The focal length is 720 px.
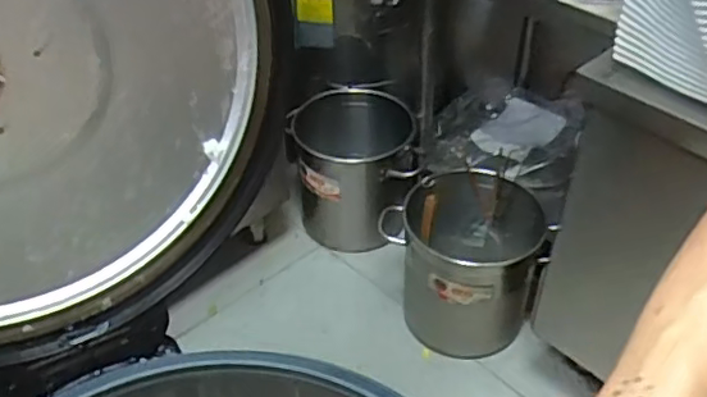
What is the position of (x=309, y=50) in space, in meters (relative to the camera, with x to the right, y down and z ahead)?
(-0.115, -0.384, 1.878)

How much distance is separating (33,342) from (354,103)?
1.41 meters

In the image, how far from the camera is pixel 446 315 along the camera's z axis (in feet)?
5.31

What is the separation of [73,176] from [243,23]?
6.76 inches

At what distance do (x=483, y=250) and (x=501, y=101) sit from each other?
528 millimetres

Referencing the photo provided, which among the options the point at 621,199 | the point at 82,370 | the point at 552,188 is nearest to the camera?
the point at 82,370

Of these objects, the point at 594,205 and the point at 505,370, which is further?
the point at 505,370

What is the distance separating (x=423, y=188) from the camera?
1631mm

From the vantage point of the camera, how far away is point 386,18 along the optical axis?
6.132ft

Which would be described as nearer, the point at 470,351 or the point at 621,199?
the point at 621,199

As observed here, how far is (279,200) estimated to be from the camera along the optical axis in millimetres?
1924

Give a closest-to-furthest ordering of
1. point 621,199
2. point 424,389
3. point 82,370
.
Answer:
point 82,370 < point 621,199 < point 424,389

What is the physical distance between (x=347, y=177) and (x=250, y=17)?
48.12 inches

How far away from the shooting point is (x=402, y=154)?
5.971ft

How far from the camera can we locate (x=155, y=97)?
549 mm

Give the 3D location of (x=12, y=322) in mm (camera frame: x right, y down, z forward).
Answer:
(-264, 96, 560)

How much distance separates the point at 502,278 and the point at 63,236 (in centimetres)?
108.1

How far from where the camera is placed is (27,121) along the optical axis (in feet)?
1.65

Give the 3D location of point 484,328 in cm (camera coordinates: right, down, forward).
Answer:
(29.8, 29.5, 164.2)

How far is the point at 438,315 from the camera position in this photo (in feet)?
5.33

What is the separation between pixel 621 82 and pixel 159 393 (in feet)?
2.62

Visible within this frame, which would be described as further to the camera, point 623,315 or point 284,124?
point 284,124

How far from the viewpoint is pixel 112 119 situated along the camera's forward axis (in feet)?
1.77
